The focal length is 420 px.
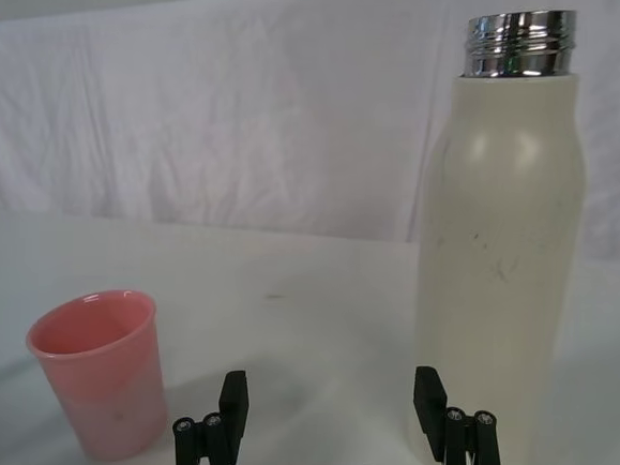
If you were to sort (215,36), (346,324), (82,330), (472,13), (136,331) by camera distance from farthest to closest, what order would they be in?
(215,36)
(472,13)
(346,324)
(82,330)
(136,331)

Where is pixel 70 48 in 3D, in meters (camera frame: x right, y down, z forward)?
(-0.372, -0.285, 0.663)

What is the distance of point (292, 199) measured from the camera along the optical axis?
62.9cm

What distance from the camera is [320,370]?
314 millimetres

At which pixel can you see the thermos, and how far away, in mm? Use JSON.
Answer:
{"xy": [502, 249], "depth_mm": 167}

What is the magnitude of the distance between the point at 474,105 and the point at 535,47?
0.090 ft

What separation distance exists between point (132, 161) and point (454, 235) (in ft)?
2.105

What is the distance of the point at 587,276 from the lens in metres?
0.420

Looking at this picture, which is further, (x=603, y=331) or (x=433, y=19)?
(x=433, y=19)

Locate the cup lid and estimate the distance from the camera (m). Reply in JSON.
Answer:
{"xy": [102, 370], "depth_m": 0.219}

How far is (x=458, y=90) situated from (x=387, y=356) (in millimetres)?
217

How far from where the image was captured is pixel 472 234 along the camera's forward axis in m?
0.172

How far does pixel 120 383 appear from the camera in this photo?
228 millimetres

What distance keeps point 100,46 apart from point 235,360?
55.8cm

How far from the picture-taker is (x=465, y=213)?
17.2 cm

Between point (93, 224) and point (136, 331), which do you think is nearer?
point (136, 331)

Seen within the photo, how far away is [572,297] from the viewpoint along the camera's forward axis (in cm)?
38.8

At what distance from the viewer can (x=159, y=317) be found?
0.397 metres

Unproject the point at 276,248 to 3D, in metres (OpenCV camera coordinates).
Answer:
(-0.042, 0.020, 0.533)
